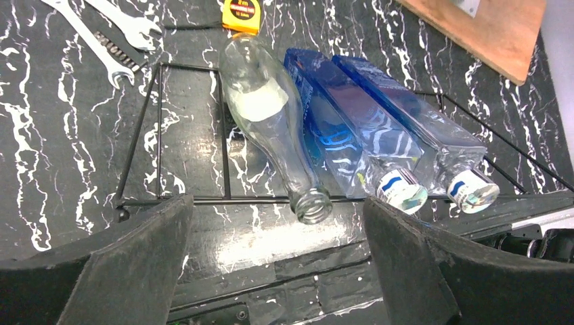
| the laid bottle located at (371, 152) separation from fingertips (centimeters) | 12.2 |
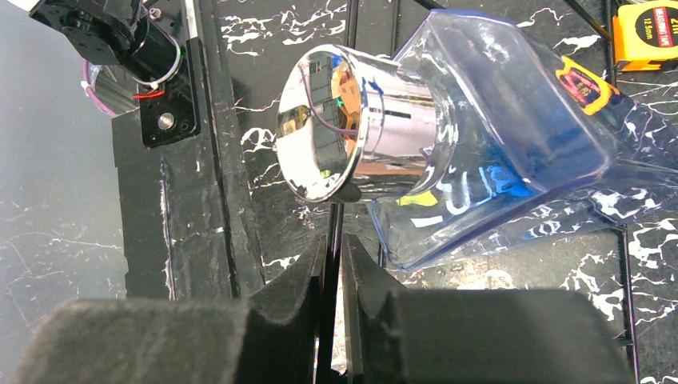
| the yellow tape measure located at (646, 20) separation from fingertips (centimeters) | 33.8 |
